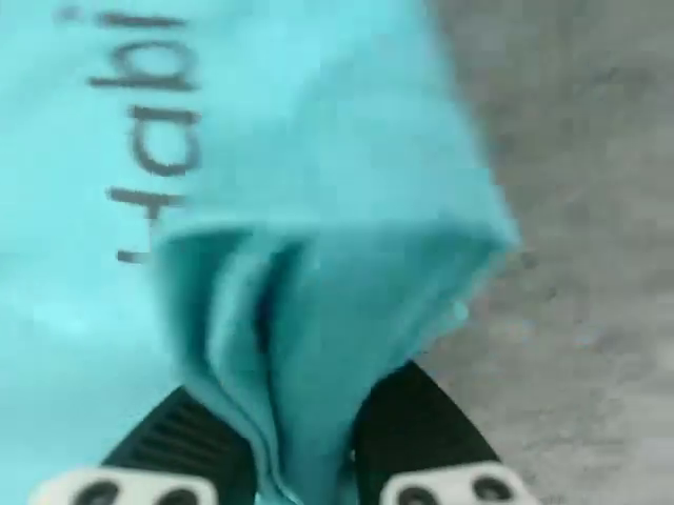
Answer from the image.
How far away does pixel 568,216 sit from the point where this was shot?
12.0 centimetres, roughly.

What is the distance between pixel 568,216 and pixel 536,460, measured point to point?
Close to 8.5 centimetres.

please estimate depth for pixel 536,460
15.6 centimetres.

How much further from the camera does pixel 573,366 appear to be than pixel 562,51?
Estimated 3.8 centimetres.

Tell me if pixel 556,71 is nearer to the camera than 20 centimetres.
Yep.

